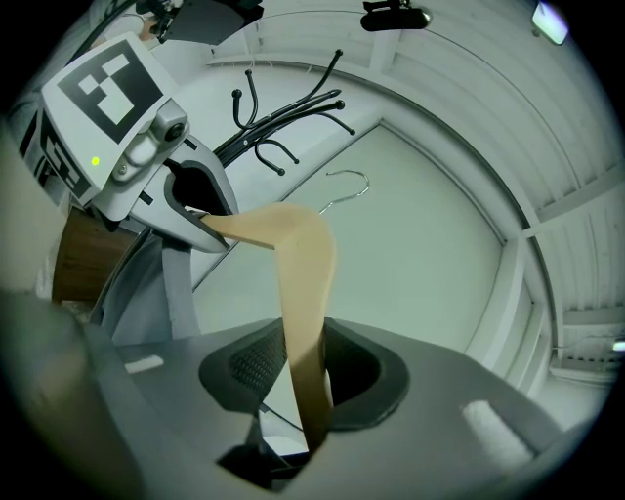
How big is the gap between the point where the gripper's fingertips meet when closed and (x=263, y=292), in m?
0.68

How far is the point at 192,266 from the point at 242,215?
770mm

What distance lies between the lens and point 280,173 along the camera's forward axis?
385mm

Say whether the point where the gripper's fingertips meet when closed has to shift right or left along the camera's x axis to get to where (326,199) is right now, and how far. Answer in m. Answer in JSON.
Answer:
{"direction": "right", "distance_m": 0.100}

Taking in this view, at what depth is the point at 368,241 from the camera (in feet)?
2.55

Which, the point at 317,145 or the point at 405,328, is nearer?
the point at 405,328

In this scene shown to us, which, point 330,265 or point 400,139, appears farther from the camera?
point 400,139

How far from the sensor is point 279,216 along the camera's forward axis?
0.424ft

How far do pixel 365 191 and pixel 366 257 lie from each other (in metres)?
0.41

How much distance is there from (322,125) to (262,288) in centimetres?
105.4

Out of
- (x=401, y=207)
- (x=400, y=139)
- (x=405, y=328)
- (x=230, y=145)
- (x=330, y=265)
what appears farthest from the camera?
(x=400, y=139)

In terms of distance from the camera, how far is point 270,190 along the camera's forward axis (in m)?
0.80

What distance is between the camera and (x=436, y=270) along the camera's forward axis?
0.73 meters

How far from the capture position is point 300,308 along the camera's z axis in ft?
0.32

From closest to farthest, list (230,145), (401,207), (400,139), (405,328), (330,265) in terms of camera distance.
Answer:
(330,265)
(230,145)
(405,328)
(401,207)
(400,139)

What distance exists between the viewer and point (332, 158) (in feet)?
2.98

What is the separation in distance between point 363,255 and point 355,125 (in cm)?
92.9

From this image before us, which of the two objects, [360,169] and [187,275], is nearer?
[187,275]

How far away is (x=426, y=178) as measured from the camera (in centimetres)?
89.2

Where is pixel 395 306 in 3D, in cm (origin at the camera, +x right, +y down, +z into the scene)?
(45.7, 32.4, 69.5)

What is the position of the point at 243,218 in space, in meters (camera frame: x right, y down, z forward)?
(-0.066, -0.027, 0.137)

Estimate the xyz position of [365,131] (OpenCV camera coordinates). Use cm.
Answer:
(44.5, -92.9, 97.8)

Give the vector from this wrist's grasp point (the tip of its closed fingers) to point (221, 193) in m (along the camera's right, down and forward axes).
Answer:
(-0.089, -0.109, 0.032)

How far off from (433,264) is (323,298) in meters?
0.98

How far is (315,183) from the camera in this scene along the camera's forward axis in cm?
86.1

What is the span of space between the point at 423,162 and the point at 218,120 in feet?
4.95

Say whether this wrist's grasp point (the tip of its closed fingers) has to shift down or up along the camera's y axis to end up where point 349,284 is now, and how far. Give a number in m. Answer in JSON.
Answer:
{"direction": "down", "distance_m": 0.145}
